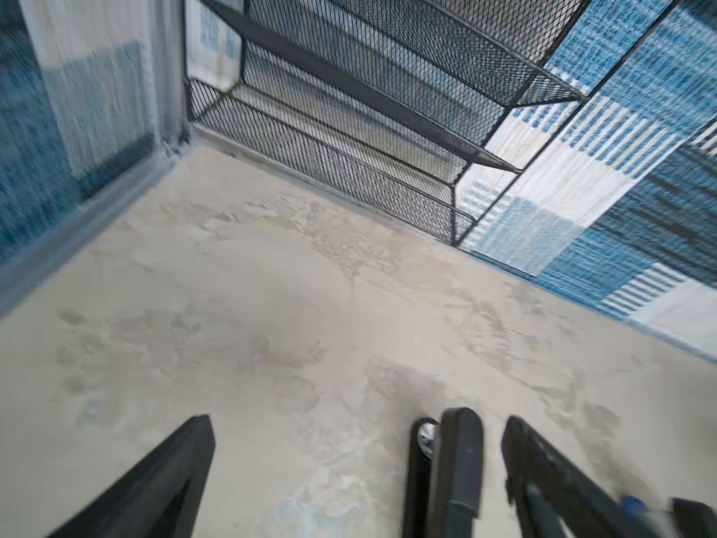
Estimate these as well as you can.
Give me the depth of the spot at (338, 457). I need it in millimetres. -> Around 249 millimetres.
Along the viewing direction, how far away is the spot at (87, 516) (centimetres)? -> Close to 6 centimetres.
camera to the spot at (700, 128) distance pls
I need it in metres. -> Somewhere near 0.37 metres.
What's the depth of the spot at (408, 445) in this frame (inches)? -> 11 inches.
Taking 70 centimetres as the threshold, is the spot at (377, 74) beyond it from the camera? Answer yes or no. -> no
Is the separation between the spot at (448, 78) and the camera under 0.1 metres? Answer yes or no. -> no
